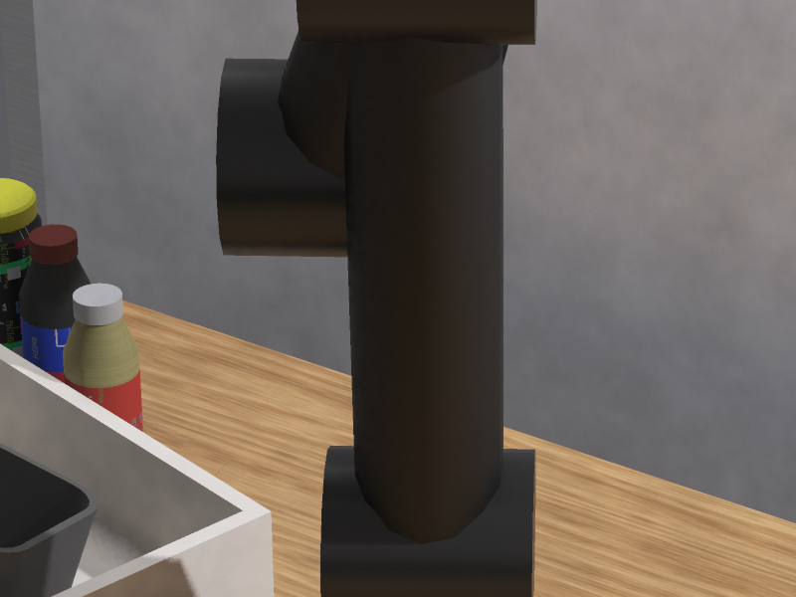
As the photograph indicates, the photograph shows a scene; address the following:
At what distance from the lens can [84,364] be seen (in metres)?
2.103

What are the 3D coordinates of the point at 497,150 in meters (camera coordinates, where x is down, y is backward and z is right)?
(-0.072, -1.691, 0.049)

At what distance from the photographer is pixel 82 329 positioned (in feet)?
6.897

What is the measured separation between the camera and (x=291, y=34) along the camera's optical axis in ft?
7.880

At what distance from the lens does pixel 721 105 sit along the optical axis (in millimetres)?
2214

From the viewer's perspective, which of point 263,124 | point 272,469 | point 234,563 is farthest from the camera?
point 272,469

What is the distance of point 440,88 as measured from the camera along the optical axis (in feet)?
5.391

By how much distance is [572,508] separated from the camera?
2.123 meters

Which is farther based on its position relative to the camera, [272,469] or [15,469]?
[272,469]

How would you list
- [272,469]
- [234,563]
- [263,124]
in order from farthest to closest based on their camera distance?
[272,469]
[234,563]
[263,124]

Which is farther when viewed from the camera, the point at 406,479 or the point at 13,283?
the point at 13,283

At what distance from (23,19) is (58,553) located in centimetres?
298.3

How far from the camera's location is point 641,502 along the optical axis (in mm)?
2129

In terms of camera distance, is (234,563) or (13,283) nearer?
(234,563)

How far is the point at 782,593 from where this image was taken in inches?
80.20

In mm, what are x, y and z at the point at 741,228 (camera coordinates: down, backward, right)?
(-45, -2243, 222)

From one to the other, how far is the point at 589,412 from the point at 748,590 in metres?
0.361

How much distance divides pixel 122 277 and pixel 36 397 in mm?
478

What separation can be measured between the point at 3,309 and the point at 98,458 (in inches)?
6.37

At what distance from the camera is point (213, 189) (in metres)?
2.505

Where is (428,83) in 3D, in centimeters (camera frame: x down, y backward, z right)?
(-10.2, -164.1, 1.4)

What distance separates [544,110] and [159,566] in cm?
50.8

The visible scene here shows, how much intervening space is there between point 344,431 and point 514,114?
0.257 meters
